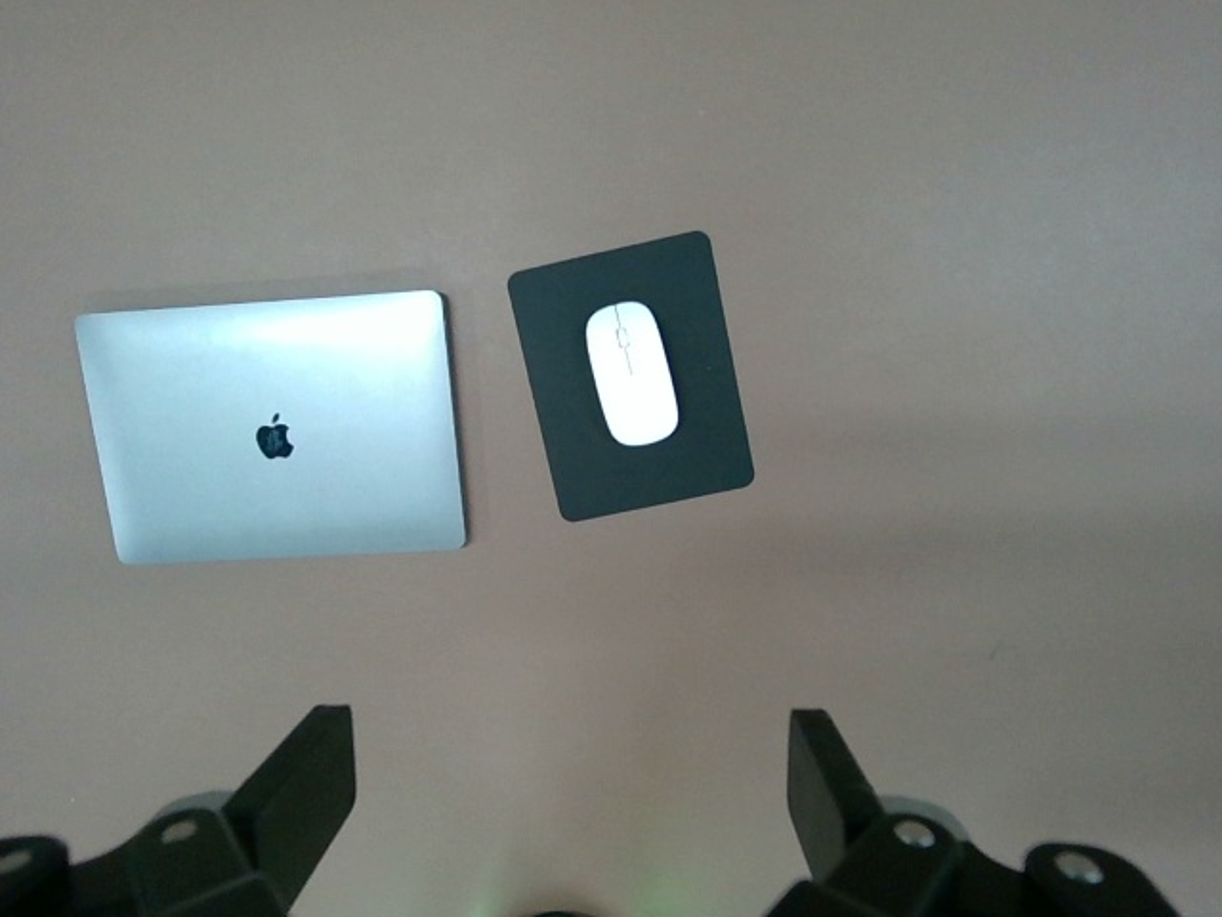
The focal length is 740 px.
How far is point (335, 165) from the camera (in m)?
0.58
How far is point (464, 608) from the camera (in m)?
0.64
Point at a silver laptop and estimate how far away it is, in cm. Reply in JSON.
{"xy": [264, 428], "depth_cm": 60.8}
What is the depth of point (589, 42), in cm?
55.9
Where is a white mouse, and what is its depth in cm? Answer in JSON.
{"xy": [625, 348], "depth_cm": 57.9}
